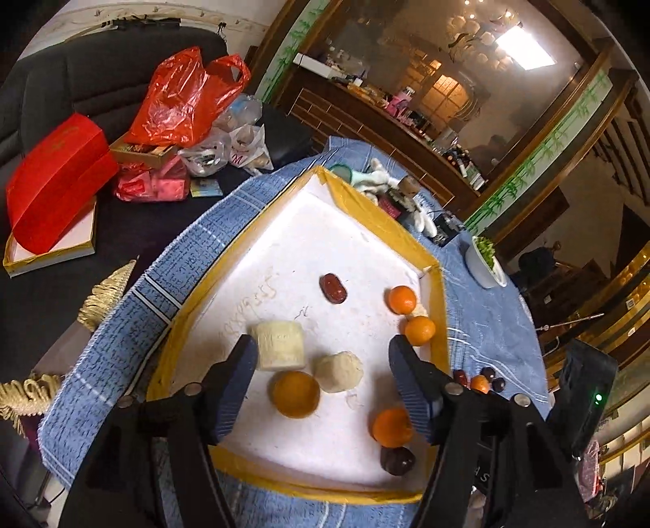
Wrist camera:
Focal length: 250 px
### What distance separates the point at (436, 429) from the camera? Roughly is fine.
around 62 mm

### What distance separates the point at (460, 244) from the camera? Roughly is fine.
around 563 mm

### What distance separates the point at (444, 392) from the camera? Roughly is fine.
around 72 mm

